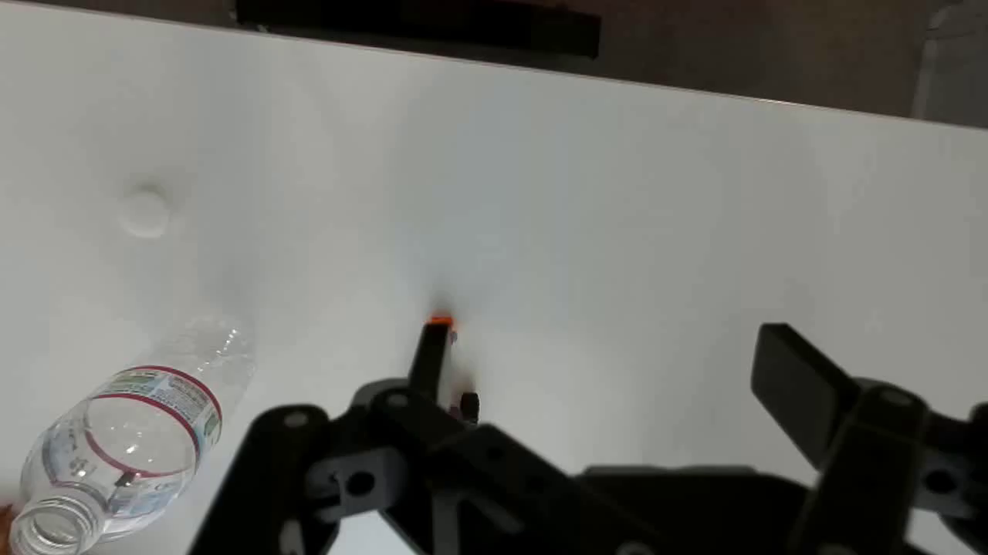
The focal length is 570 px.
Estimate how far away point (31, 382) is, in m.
0.378
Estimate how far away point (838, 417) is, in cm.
12.2
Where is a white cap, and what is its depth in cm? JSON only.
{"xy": [145, 213], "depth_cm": 37.0}
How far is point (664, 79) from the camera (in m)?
1.158
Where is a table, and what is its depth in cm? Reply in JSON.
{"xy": [587, 224], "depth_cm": 41.8}
